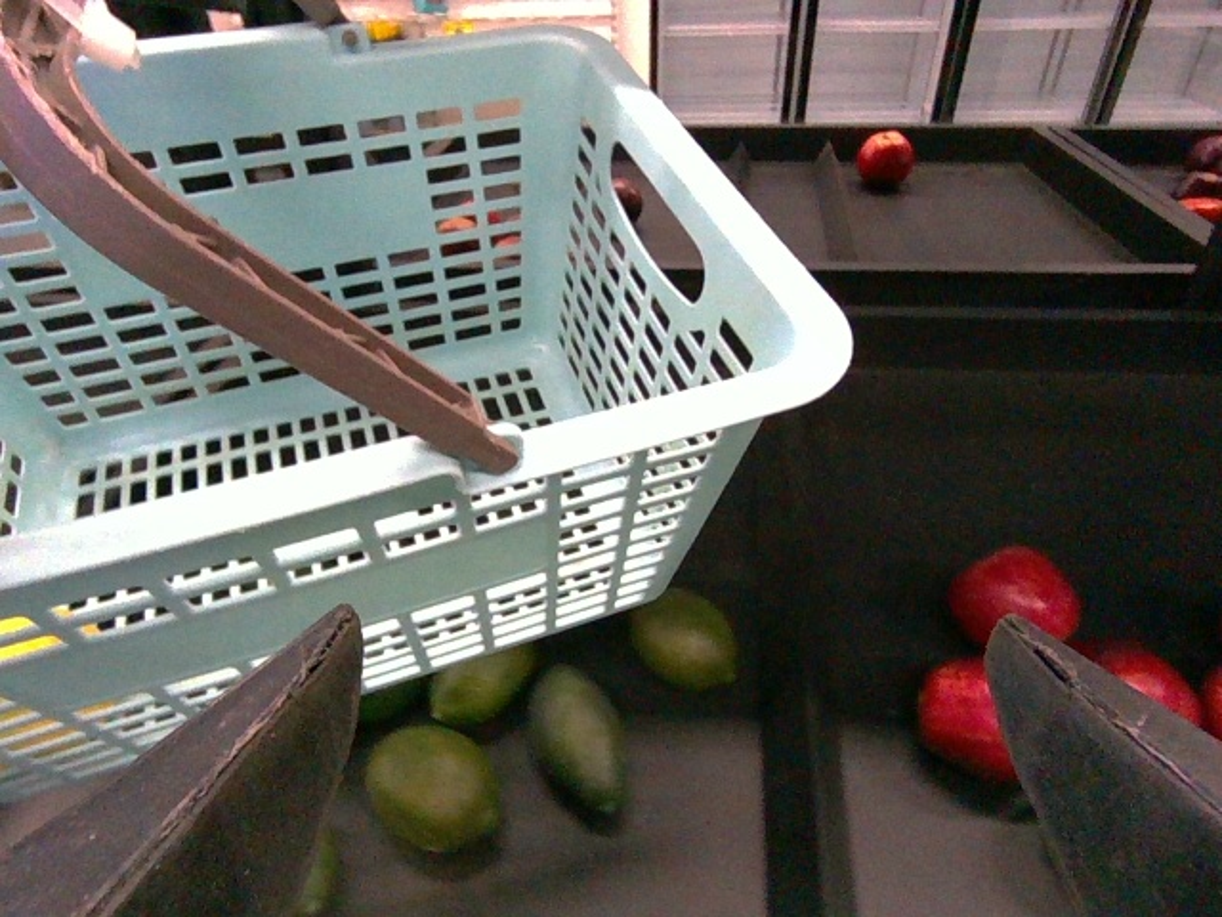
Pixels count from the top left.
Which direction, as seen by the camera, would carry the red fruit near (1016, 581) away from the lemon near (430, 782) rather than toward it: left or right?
right
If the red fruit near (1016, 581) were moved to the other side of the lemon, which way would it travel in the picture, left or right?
left
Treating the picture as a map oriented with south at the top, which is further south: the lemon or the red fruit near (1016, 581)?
the red fruit
